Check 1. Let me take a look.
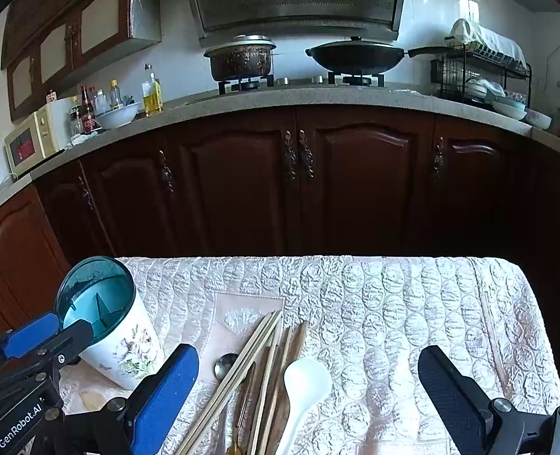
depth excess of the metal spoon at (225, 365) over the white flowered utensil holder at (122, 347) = 5.7 centimeters.
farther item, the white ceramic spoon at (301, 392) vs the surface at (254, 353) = The surface at (254, 353).
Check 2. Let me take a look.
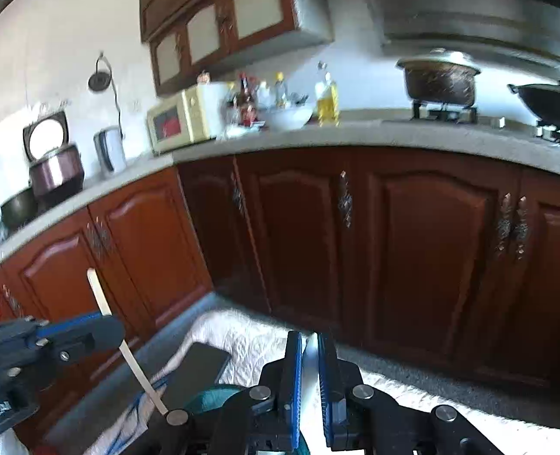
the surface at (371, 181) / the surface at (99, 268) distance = 99.6 centimeters.
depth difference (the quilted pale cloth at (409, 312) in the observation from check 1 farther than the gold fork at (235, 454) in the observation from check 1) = 11.5 centimeters.
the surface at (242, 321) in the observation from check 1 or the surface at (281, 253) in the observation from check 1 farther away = The surface at (281, 253) in the observation from check 1.
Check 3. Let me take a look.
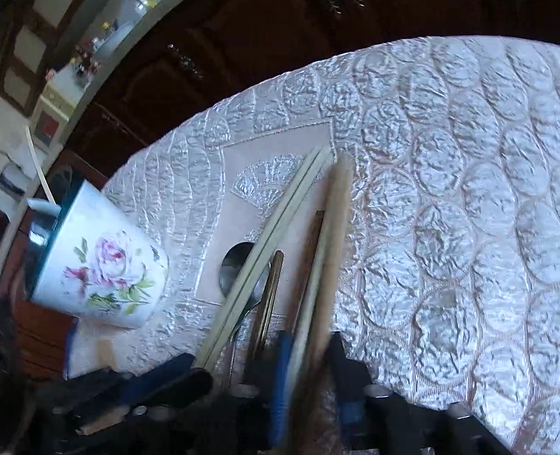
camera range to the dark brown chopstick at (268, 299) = 14.8 centimeters.
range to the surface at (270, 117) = 19.7 centimeters.
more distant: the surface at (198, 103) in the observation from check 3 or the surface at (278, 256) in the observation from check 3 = The surface at (198, 103) in the observation from check 3.
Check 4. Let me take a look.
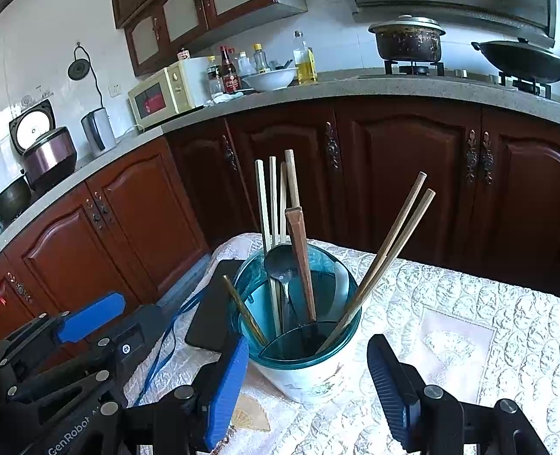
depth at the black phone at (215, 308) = 38.8 centimeters.
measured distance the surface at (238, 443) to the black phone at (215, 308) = 20.9 centimeters.
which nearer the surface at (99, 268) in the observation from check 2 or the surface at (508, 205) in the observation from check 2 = The surface at (508, 205) in the observation from check 2.
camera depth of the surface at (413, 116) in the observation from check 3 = 13.9 centimeters.
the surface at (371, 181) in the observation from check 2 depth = 61.5 centimeters.
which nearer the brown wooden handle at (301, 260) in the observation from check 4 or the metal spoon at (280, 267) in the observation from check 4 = The brown wooden handle.
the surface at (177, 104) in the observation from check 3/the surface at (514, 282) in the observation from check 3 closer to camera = The surface at (514, 282) in the observation from check 3.
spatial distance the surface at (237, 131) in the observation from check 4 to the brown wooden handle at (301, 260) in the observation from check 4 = 83.4 centimeters.
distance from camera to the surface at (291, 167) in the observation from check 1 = 77.4 centimeters.
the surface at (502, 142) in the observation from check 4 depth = 47.4 centimeters.
